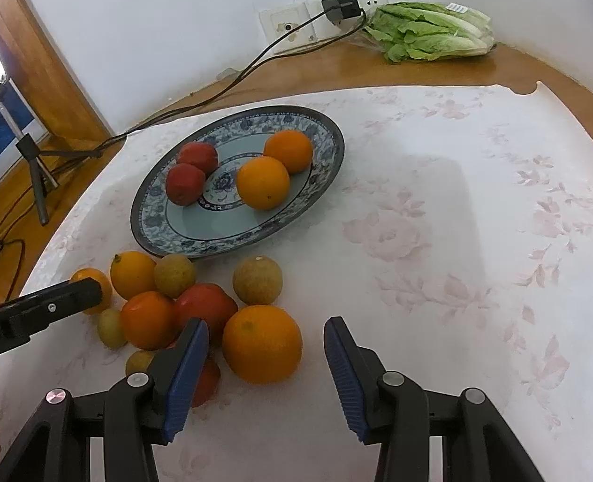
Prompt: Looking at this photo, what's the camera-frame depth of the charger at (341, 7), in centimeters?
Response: About 35.1 centimeters.

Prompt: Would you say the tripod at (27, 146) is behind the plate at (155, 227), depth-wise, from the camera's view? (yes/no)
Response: Yes.

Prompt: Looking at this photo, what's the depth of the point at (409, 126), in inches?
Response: About 8.5 inches.

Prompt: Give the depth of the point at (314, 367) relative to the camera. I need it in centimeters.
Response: About 12.4 centimeters.

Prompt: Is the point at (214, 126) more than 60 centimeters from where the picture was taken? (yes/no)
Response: No.

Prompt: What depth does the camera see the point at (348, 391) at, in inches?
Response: About 3.1 inches.

